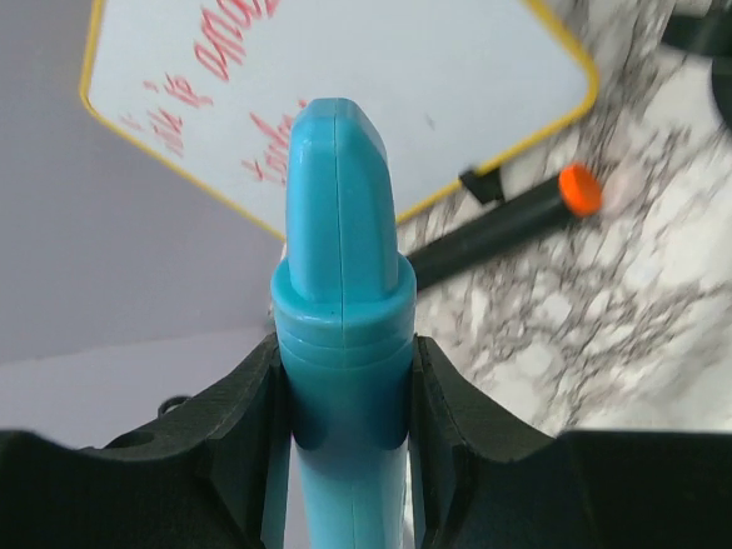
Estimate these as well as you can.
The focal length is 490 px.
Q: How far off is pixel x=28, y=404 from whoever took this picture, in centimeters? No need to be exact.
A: 54 cm
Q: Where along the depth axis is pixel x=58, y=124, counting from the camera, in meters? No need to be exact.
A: 0.46 m
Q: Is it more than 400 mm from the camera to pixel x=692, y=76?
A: no
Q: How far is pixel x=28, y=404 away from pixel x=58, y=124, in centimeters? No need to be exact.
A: 31 cm
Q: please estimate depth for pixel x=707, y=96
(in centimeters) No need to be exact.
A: 27 cm
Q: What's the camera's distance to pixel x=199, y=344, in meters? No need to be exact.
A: 0.70 m
